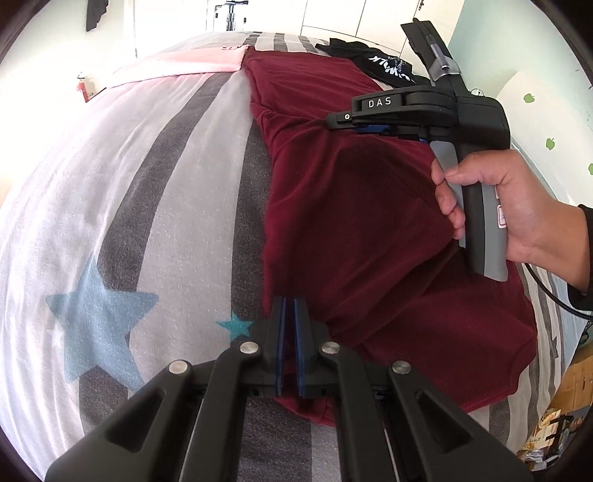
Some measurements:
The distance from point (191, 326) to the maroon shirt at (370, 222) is 5.4in.
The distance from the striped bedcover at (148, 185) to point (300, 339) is 6.5in.
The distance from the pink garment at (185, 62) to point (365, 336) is 19.5in.
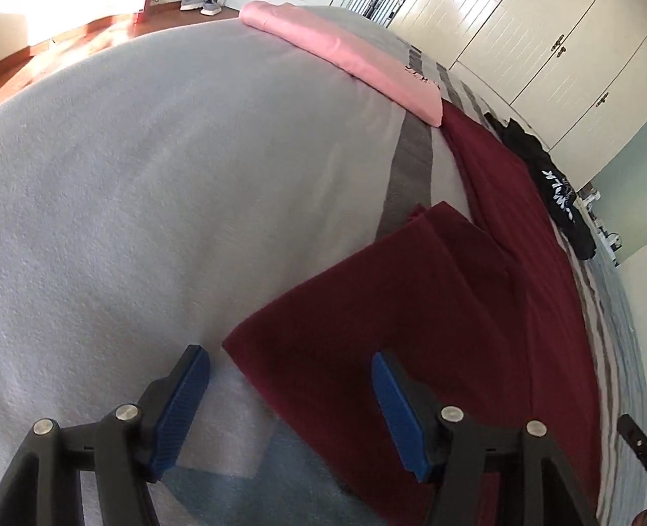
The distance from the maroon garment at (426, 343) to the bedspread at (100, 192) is 6.3in.
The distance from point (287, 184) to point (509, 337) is 6.5in.
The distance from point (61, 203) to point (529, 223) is 16.8in.
